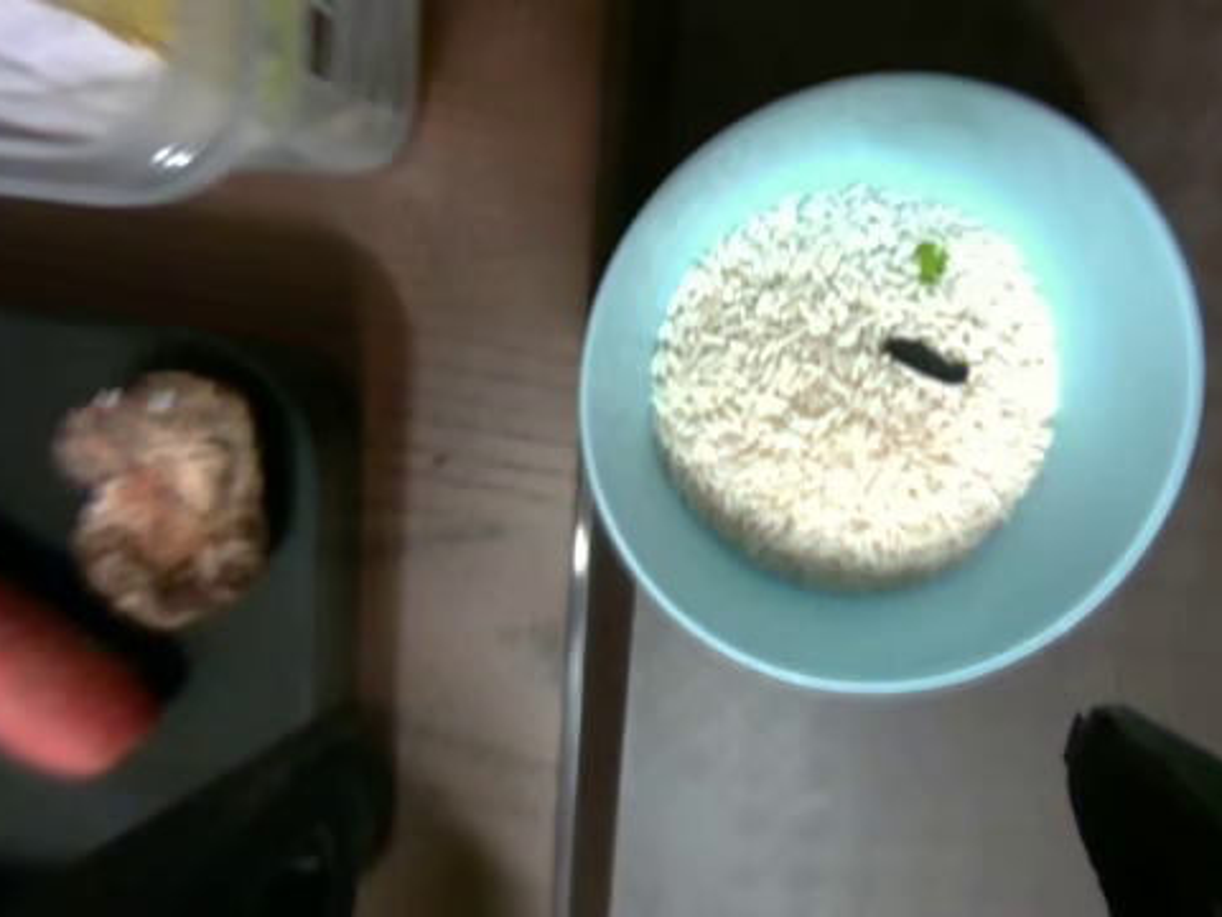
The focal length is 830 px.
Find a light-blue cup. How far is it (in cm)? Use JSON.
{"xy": [948, 138], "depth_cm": 16.3}
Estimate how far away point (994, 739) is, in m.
0.23
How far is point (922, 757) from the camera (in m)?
0.23
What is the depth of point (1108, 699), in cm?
22.8
